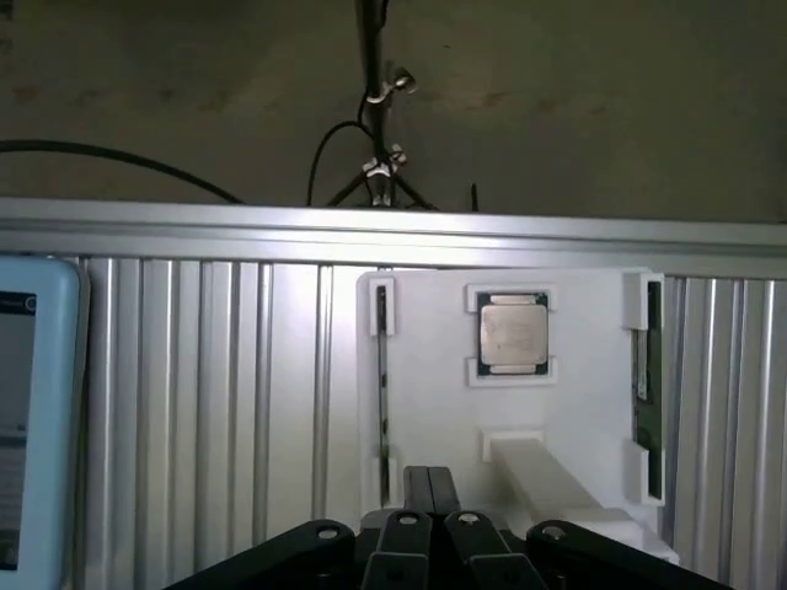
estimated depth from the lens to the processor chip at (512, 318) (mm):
303
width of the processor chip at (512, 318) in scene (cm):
4
